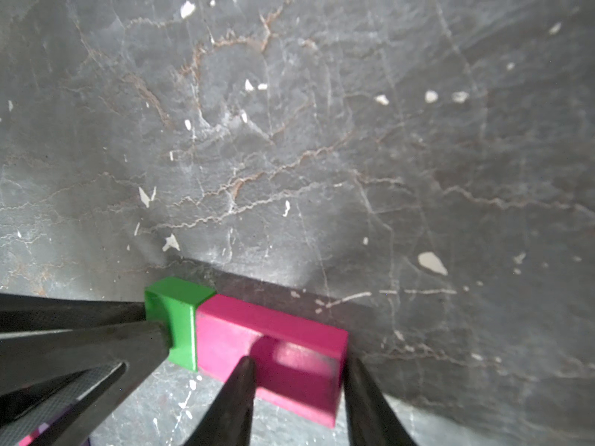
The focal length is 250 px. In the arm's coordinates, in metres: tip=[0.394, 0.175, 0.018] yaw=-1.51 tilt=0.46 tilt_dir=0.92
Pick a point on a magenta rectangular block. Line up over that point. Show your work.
Magenta rectangular block: pixel (268, 329)
Where the gripper would land: (306, 366)
Gap right in the image ≈ -0.013 m
Gap up in the image ≈ 0.014 m
Image right, in the arm's axes = (cos(yaw), sin(yaw)) = (cos(-1.51), sin(-1.51)) = (0.061, -0.998)
Image up, in the arm's axes = (-sin(yaw), cos(yaw)) = (0.998, 0.061)
Move = gap right × image right + gap up × image up = -0.013 × (0.061, -0.998) + 0.014 × (0.998, 0.061) = (0.013, 0.014) m
Target = tip + move = (0.394, 0.175) + (0.013, 0.014) = (0.407, 0.189) m
Length of the move = √(0.013² + 0.014²) = 0.019 m
Already lined up (within 0.02 m)? 0.019 < 0.02, so yes
